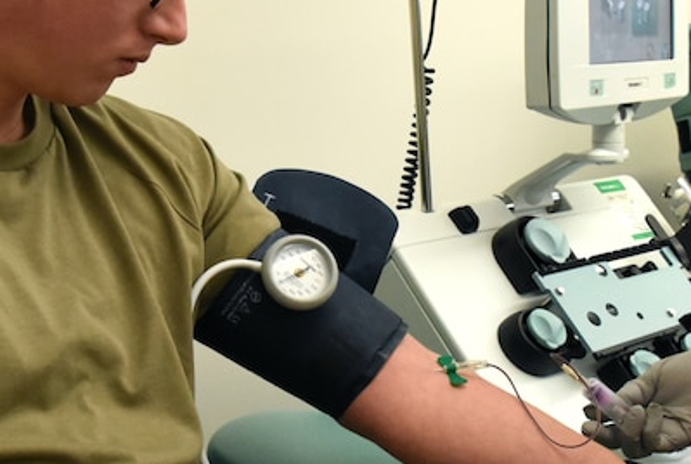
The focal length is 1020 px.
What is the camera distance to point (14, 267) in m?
0.93

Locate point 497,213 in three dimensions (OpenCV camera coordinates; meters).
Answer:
(0.23, -0.03, 1.54)

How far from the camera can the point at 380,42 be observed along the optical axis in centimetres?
203

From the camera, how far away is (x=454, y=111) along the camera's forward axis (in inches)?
85.6

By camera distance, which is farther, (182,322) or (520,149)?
(520,149)

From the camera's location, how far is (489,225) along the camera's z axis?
1.52 metres

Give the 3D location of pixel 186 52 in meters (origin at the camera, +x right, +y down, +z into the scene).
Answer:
(-0.27, -0.31, 1.81)

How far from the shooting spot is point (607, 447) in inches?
49.6

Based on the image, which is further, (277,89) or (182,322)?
(277,89)

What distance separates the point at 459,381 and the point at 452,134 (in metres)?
1.10

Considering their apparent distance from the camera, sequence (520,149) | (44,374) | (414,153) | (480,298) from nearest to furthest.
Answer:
1. (44,374)
2. (480,298)
3. (414,153)
4. (520,149)

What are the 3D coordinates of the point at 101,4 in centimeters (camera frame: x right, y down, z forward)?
(-21, -20, 93)

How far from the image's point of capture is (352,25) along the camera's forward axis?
199 cm

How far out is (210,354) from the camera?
191 centimetres

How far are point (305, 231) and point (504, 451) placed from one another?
1.20 feet

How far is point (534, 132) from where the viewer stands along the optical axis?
2296 millimetres

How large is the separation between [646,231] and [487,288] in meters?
0.38

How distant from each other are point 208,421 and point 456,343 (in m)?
0.72

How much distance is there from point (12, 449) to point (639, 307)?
93 cm

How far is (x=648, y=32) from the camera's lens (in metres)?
1.59

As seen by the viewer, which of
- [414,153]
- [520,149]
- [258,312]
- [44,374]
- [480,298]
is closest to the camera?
[44,374]

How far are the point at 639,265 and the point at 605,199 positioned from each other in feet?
0.52

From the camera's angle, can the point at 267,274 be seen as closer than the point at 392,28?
Yes
